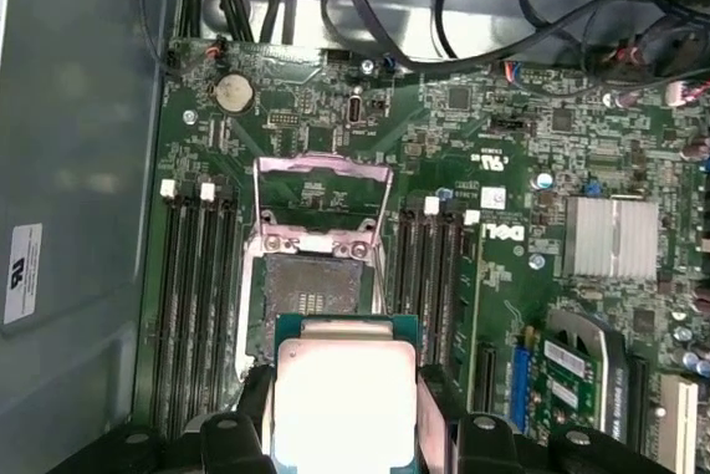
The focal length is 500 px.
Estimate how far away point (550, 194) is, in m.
0.266
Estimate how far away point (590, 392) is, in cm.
20.0
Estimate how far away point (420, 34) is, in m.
0.287
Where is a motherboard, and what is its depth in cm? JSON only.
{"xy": [496, 212], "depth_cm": 26.9}
